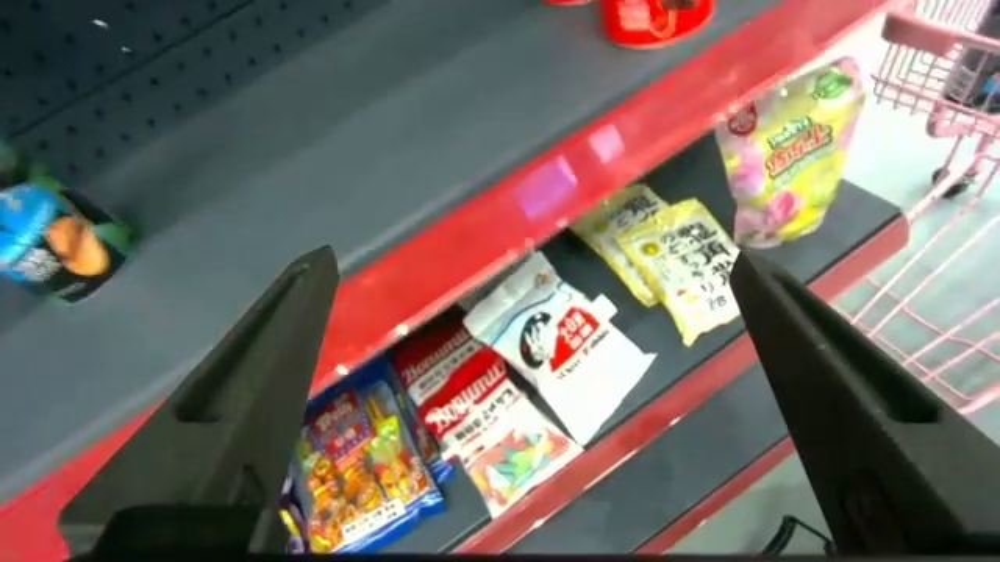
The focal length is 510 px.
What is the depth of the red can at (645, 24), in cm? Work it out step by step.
Real size ≈ 5.6 cm
Edges: (605, 24), (705, 24)
Size in the image = 705 - 605 = 100 px
Depth = focal length * real size / size in the image = 510 * 5.6 / 100 = 28.6 cm
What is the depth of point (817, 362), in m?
0.09
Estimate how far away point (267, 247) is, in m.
0.29
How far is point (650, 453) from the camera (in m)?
0.95
